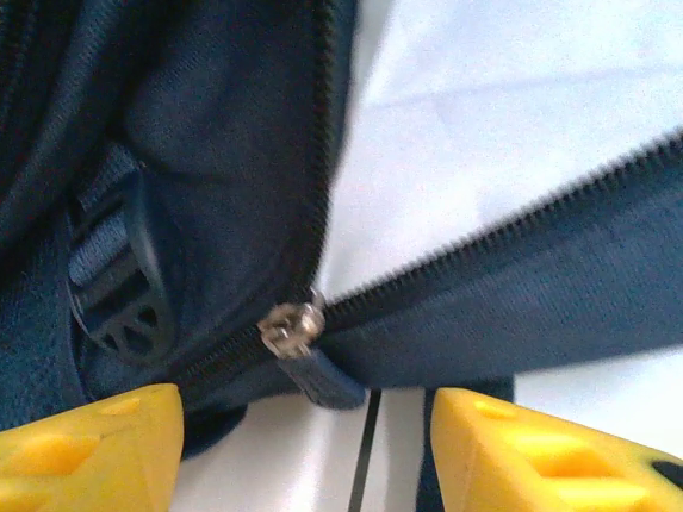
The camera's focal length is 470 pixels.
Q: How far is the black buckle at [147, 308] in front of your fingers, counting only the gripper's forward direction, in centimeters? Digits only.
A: 2.9
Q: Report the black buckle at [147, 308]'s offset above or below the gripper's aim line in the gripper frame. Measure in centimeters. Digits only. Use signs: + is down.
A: -0.5
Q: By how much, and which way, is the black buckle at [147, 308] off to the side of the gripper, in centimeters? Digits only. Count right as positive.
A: -3.9
